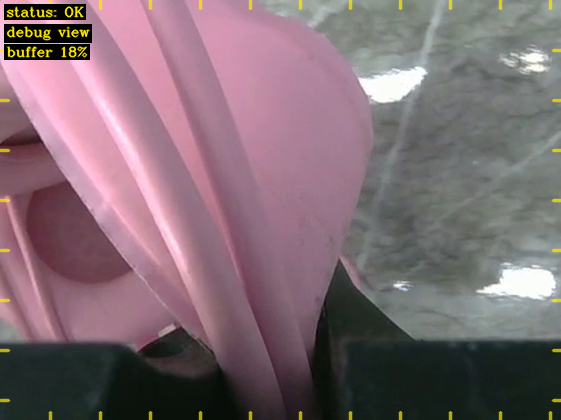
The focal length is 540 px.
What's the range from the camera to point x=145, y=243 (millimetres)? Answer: roughly 71 mm
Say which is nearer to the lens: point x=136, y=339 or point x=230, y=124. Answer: point x=230, y=124
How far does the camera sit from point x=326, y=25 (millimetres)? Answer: roughly 329 mm
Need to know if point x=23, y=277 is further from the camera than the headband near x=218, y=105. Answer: yep
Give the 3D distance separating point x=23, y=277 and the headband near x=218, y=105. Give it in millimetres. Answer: roughly 137 mm
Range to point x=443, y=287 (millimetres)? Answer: roughly 307 mm
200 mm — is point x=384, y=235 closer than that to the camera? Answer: nope
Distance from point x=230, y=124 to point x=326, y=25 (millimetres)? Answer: roughly 280 mm
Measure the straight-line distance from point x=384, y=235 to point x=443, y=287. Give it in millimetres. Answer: roughly 47 mm
